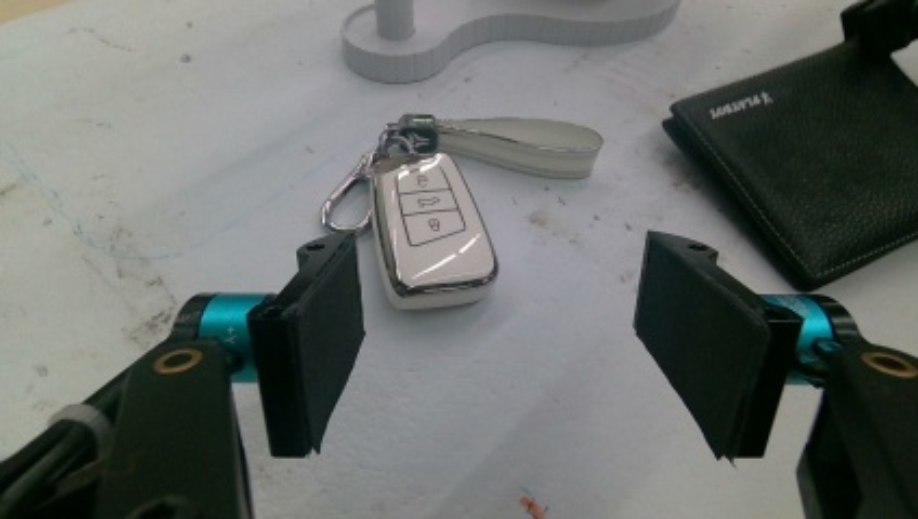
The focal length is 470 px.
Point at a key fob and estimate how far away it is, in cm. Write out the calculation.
Pixel: (434, 251)
Edges: (375, 240), (481, 221)
Size in pixels = sqrt((481 - 375)**2 + (240 - 221)**2) = 108 px
Actual size ~ 4.0 cm
Depth = focal length * actual size / size in pixels = 470 * 4.0 / 108 = 17.4 cm
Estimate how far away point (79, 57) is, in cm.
24.6
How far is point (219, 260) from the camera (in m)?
0.179
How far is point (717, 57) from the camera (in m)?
0.283
